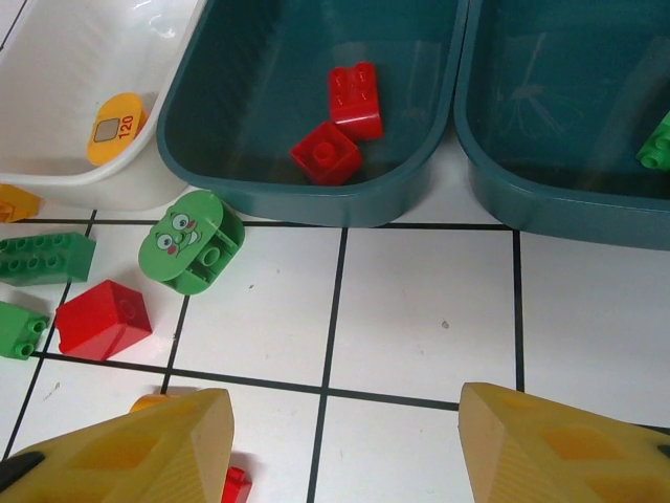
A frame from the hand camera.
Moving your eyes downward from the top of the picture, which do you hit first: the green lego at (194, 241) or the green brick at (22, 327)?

the green lego

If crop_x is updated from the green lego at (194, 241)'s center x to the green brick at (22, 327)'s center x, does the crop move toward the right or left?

left

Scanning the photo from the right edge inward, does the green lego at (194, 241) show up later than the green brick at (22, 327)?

no

